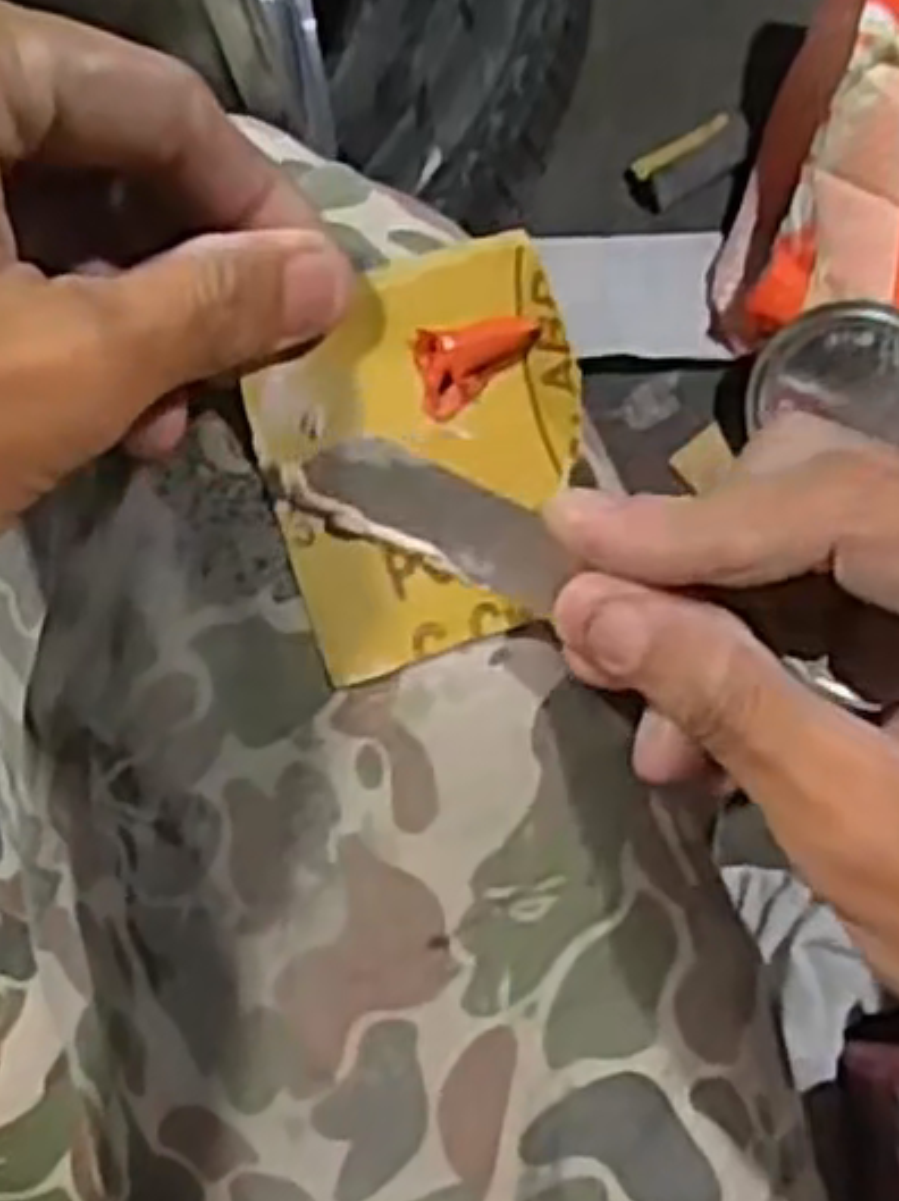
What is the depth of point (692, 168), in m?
0.73
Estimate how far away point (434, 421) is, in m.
0.26
